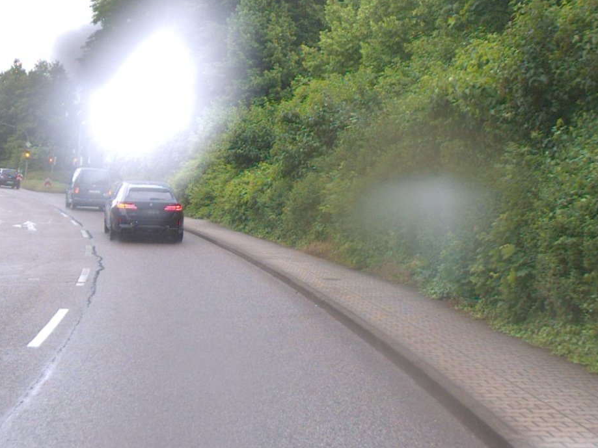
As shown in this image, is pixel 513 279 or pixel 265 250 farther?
pixel 265 250

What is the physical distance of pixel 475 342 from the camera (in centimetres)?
1043

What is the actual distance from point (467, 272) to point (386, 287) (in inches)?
95.9

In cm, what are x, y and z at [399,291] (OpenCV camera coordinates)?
(145, 93, 1536)

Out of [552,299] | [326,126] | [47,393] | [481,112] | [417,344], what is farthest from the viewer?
[326,126]

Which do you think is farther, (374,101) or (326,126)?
(326,126)

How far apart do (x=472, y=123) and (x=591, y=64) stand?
3.72 meters

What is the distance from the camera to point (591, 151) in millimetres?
10084

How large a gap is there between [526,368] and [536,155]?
312cm

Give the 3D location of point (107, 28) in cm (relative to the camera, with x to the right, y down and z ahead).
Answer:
(-1122, -1095, 6125)

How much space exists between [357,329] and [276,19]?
39.7 m

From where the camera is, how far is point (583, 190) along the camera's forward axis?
10027 millimetres

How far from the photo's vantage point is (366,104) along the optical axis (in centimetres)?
2409

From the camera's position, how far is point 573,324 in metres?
10.4

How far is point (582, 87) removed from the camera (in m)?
11.9

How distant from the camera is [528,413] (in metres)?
7.12

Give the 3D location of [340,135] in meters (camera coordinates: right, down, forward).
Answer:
(0.95, -1.92, 23.98)

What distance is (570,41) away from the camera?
36.0ft

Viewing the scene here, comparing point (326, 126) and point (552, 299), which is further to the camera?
point (326, 126)

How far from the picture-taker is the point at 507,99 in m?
13.4

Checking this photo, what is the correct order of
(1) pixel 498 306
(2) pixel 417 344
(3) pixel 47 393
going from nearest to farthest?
(3) pixel 47 393, (2) pixel 417 344, (1) pixel 498 306

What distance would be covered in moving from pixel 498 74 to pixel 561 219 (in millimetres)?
3030

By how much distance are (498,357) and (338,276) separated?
8.41 m
